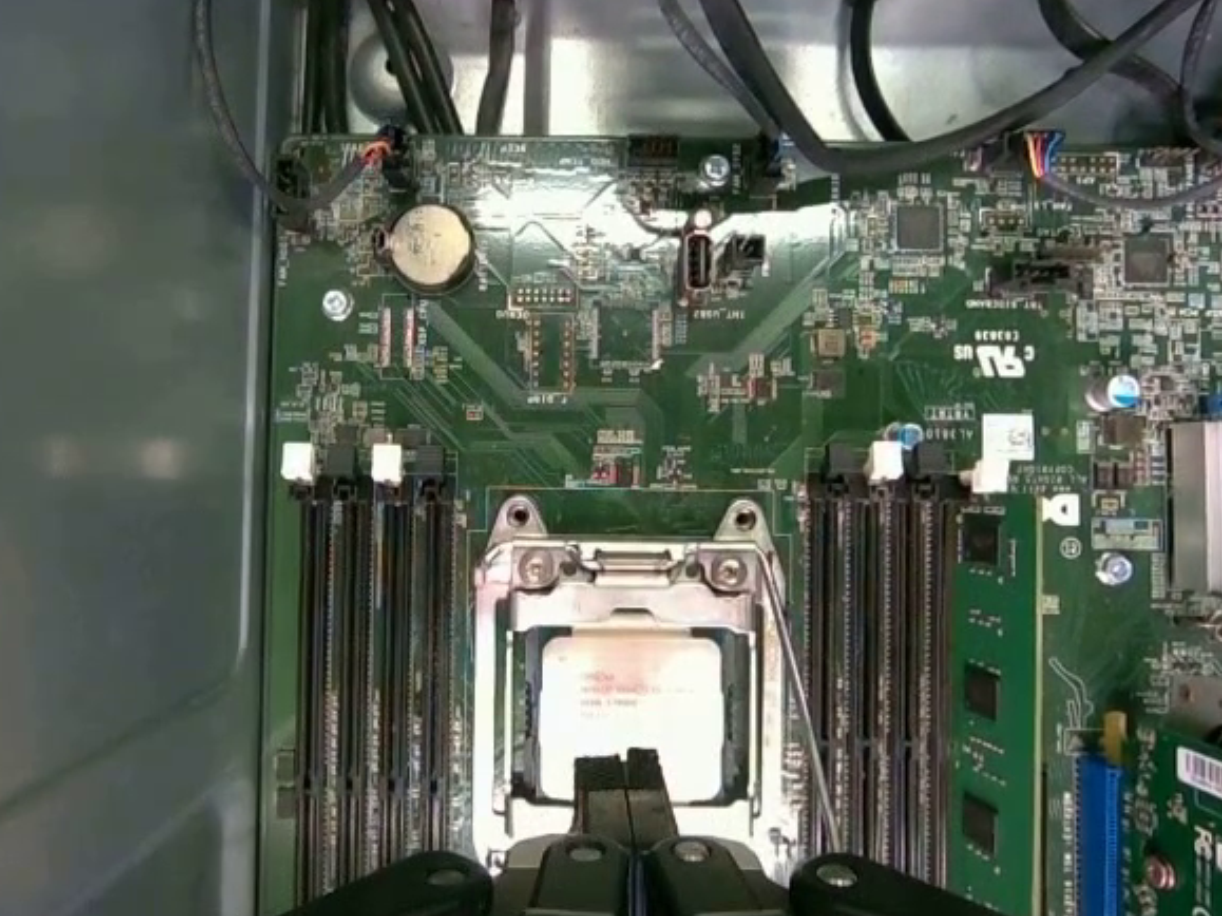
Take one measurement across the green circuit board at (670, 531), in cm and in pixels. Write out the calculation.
True size ≈ 22.4 cm
Opposite edges: (269, 521), (1168, 545)
Size in pixels = √((1168 - 269)² + (545 - 521)²) = 899 px
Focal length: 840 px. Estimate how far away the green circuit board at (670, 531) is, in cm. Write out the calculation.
Depth = focal length × true size / size in pixels = 840 × 22.4 / 899 = 20.9 cm
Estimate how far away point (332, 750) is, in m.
0.204
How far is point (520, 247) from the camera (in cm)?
21.0
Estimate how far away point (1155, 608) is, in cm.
20.7
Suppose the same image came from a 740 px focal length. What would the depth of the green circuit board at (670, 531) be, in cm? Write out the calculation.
Depth = focal length × true size / size in pixels = 740 × 22.4 / 899 = 18.4 cm
